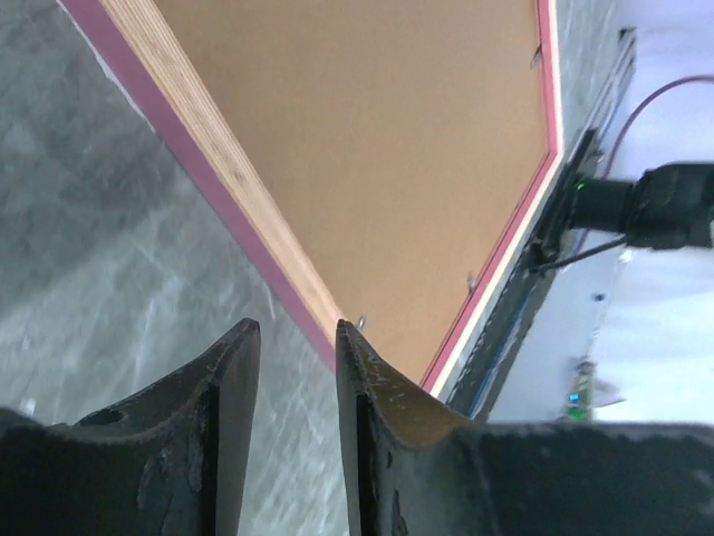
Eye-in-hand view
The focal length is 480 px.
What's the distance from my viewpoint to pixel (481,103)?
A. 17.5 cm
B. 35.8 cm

B. 35.8 cm

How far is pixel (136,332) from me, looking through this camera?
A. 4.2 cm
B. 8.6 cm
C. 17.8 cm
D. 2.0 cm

C. 17.8 cm

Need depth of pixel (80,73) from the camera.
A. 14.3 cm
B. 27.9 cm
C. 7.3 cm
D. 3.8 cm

A. 14.3 cm

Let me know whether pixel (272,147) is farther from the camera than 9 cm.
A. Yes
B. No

A. Yes

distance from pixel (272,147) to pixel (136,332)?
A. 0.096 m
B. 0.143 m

A. 0.096 m

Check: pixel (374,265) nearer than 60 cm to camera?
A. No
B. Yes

B. Yes

